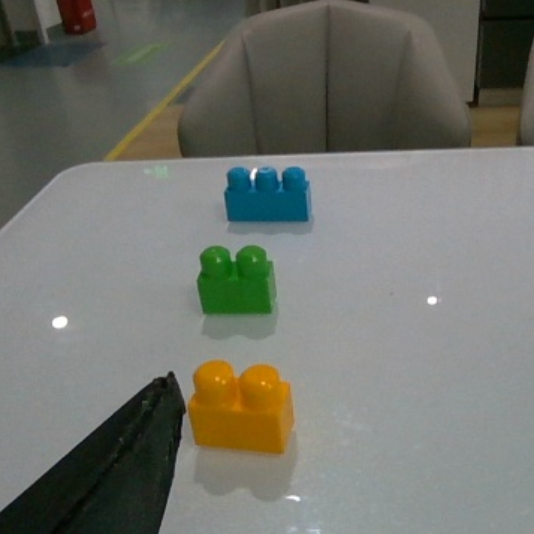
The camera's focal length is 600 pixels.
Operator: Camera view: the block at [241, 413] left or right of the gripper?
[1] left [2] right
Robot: [1] left
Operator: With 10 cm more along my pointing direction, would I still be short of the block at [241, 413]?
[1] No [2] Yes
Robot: [2] Yes
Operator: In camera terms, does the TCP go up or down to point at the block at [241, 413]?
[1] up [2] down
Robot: [2] down
